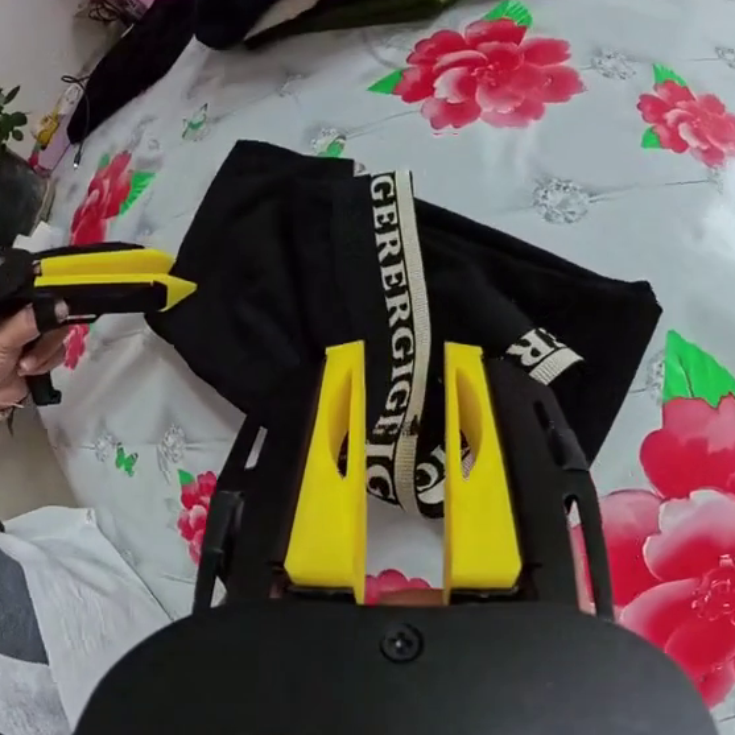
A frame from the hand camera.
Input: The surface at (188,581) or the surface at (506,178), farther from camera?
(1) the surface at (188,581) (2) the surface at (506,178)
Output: 1
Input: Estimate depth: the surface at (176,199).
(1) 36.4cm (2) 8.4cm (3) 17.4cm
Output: 1
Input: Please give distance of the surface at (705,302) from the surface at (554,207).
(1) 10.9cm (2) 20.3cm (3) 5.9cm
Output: 1
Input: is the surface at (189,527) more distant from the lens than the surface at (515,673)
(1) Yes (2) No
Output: 1
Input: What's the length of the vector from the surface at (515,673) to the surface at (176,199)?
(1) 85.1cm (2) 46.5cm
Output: 2
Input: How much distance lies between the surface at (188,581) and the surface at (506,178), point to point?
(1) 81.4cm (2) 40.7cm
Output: 2
